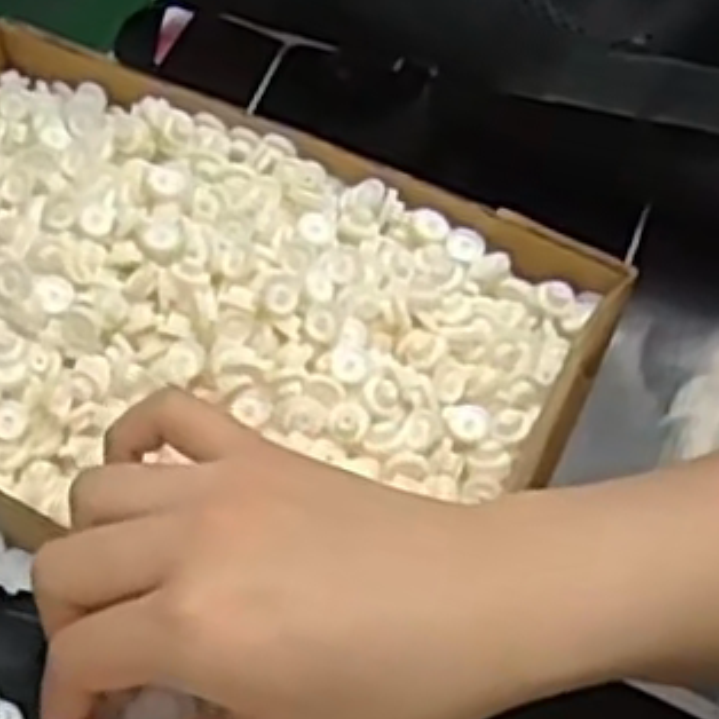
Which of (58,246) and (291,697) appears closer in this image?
(291,697)

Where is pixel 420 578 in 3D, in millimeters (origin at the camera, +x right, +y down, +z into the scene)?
(15, 56, 355)

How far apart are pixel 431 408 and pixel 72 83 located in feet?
0.618

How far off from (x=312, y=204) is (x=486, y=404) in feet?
0.308

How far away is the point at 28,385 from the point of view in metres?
0.442

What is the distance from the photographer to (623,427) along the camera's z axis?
490mm

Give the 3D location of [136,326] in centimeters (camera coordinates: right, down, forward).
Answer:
(-7.4, -1.1, 44.9)

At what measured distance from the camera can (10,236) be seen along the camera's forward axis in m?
0.454

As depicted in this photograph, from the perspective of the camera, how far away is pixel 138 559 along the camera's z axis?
13.82 inches

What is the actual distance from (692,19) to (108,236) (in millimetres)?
216

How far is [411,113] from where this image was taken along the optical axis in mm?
495

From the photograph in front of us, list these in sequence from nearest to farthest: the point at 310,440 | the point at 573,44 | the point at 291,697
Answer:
the point at 291,697 < the point at 310,440 < the point at 573,44

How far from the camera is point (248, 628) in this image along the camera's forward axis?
33.6 cm

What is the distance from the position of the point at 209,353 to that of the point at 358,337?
4.9cm

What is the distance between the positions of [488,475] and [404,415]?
33 millimetres

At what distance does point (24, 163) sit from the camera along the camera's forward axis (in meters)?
0.474

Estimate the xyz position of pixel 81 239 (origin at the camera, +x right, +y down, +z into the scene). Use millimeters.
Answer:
(-96, -41, 461)

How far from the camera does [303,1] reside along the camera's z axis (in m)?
0.507

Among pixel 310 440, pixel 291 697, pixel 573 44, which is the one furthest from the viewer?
pixel 573 44

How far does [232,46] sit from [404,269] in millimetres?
131

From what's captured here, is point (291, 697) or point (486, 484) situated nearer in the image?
point (291, 697)

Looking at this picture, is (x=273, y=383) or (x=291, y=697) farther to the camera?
(x=273, y=383)

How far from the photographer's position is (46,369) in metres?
0.445
